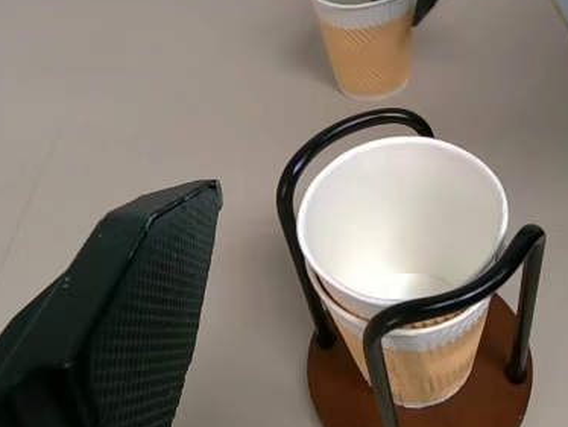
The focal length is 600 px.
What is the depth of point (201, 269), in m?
0.094
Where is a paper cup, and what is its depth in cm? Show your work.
Location: (365, 31)
Opposite edges: (319, 22), (410, 29)
Span in the image = √((410 − 319)² + (29 − 22)²) = 91 px
Actual span ≈ 5.8 cm
Depth = focal length × actual span ÷ span in the image = 600 × 5.8 ÷ 91 = 38.2 cm
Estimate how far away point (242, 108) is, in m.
0.431
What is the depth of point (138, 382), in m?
0.071
